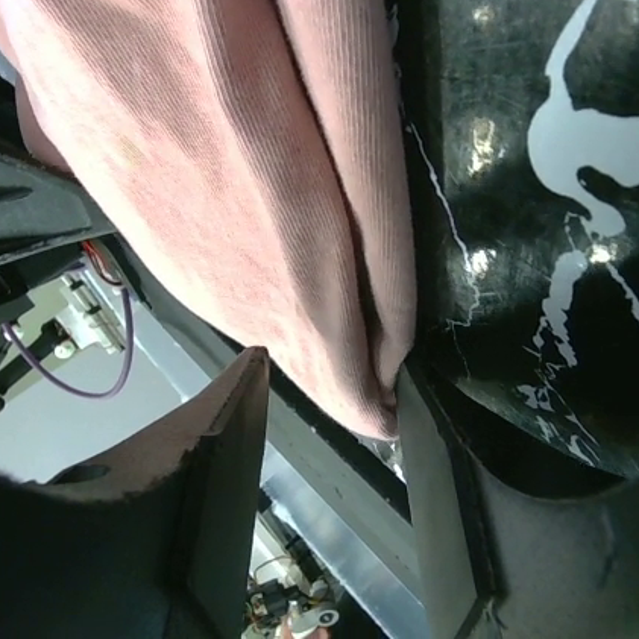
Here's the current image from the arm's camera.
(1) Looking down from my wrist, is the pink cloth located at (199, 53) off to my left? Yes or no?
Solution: yes
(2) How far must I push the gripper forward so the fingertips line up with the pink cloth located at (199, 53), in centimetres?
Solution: Looks like 1.0 cm.
